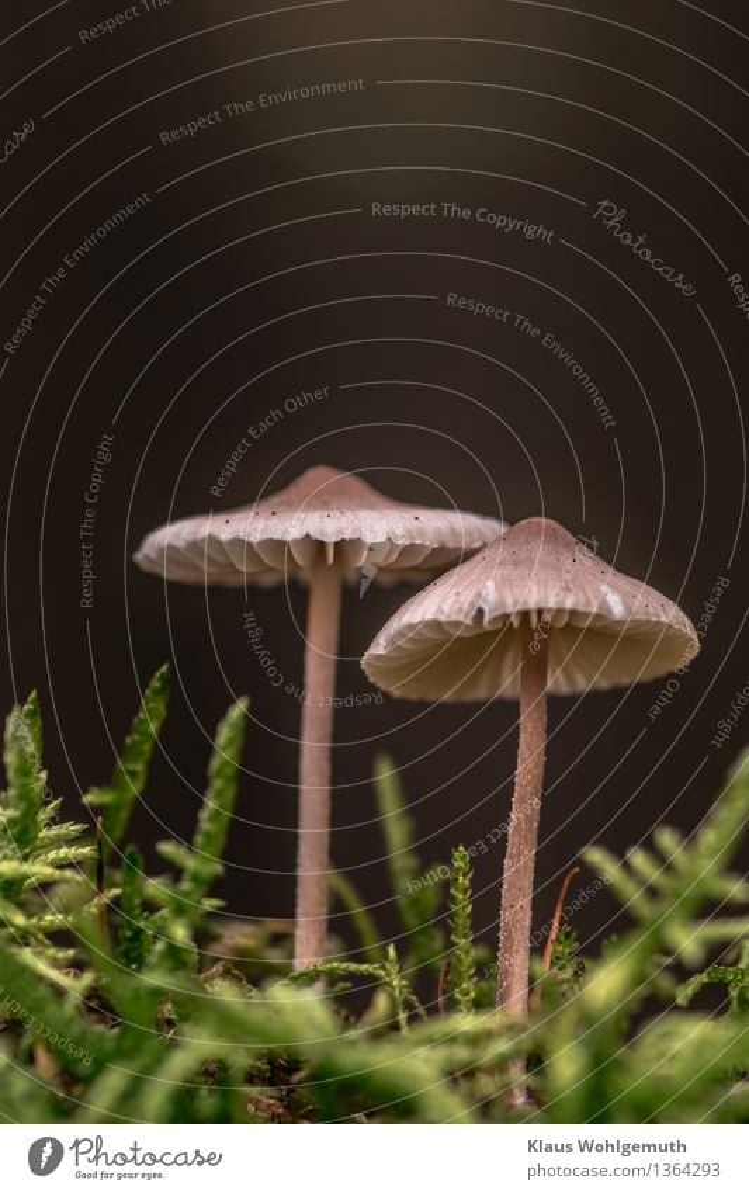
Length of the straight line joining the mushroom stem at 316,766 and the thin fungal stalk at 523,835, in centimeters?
4
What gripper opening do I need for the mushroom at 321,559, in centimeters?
4
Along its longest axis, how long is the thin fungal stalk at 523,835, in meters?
0.04
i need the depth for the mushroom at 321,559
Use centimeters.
18
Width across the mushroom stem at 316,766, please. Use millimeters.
3
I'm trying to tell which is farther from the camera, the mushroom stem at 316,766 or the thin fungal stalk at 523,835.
mushroom stem
